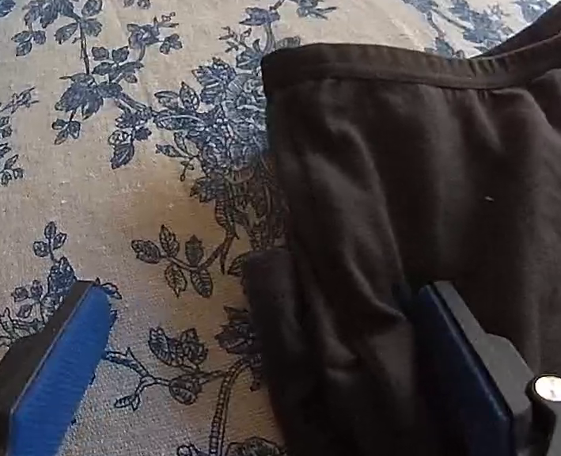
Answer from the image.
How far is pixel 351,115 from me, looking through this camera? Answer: 137 mm
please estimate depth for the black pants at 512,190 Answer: 127 mm
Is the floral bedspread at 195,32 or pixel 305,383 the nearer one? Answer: pixel 305,383
